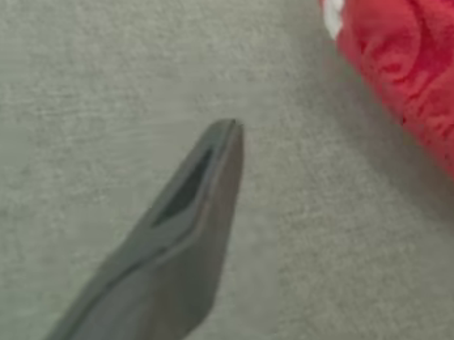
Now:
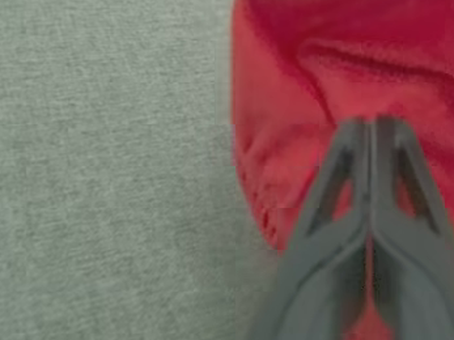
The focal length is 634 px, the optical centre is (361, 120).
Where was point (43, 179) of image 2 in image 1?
out of view
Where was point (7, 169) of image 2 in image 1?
out of view
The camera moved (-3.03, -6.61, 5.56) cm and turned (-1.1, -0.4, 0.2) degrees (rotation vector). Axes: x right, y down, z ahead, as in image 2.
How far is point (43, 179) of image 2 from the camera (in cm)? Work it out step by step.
Match in image 1: out of view, so can't triangulate
Estimated depth ≈ 15.4 cm
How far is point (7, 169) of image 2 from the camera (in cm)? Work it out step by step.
Match in image 1: out of view, so can't triangulate
Estimated depth ≈ 15.3 cm
